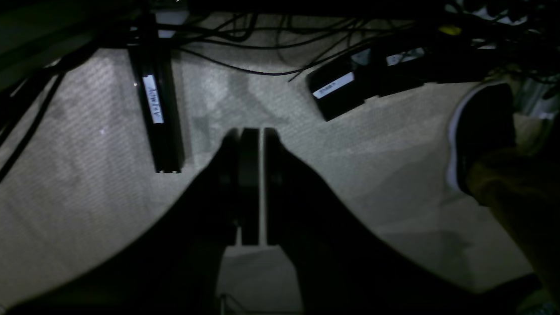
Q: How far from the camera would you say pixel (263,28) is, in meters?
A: 0.450 meters.
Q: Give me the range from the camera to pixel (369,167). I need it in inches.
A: 24.2 inches.
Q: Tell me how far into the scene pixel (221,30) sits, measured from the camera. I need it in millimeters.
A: 446 millimeters.
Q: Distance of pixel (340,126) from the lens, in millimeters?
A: 555 millimeters.
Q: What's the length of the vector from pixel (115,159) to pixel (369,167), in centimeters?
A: 53.6 centimeters.
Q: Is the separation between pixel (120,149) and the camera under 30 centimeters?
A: Nope.
